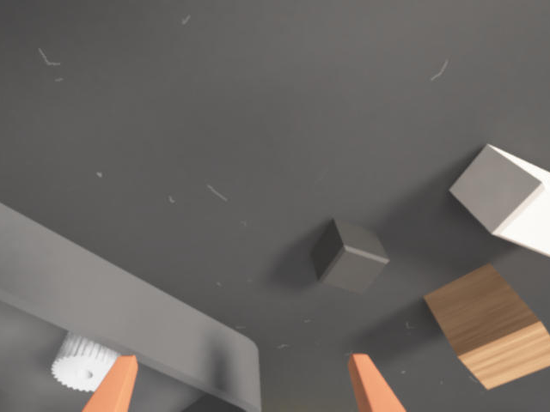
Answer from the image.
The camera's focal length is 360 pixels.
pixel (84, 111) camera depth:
4.6 inches.
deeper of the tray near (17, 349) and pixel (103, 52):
The tray near (17, 349).
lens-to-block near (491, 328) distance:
6.1 inches.
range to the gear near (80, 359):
6.1 inches.
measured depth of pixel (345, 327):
7.5 inches.
